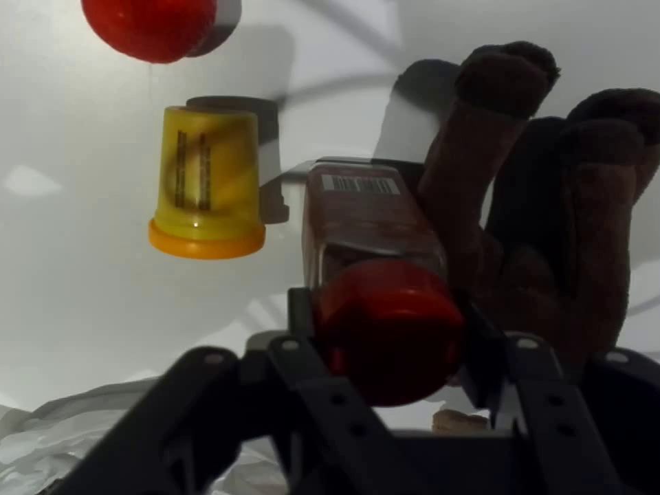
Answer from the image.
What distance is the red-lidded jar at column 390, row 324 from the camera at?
14.3 centimeters
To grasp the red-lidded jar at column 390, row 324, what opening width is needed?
4.4 centimeters
